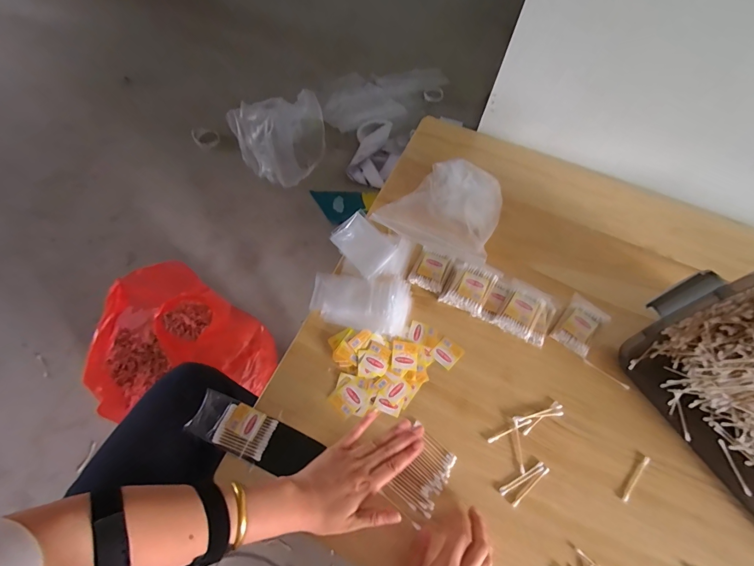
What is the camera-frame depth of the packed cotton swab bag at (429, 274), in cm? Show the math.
Opposite edges: (441, 254), (425, 290)
Physical size across the line of sight ≈ 6.4 cm
Size in pixels = √((441 - 425)² + (290 - 254)²) = 39 px
Focal length ≈ 370 px
Depth = focal length × physical size / size in pixels = 370 × 6.4 / 39 = 60.7 cm
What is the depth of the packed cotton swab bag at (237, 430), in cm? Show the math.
Opposite edges: (198, 409), (268, 443)
Physical size across the line of sight ≈ 10.7 cm
Size in pixels = √((268 - 198)² + (443 - 409)²) = 78 px
Depth = focal length × physical size / size in pixels = 370 × 10.7 / 78 = 50.8 cm
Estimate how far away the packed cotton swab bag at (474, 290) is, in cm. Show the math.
Opposite edges: (484, 265), (460, 310)
Physical size across the line of sight ≈ 8.1 cm
Size in pixels = √((484 - 460)² + (310 - 265)²) = 51 px
Depth = focal length × physical size / size in pixels = 370 × 8.1 / 51 = 58.8 cm
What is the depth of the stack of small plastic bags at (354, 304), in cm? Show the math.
Opposite edges: (313, 291), (410, 309)
Physical size across the line of sight ≈ 15.4 cm
Size in pixels = √((410 - 313)² + (309 - 291)²) = 99 px
Depth = focal length × physical size / size in pixels = 370 × 15.4 / 99 = 57.6 cm
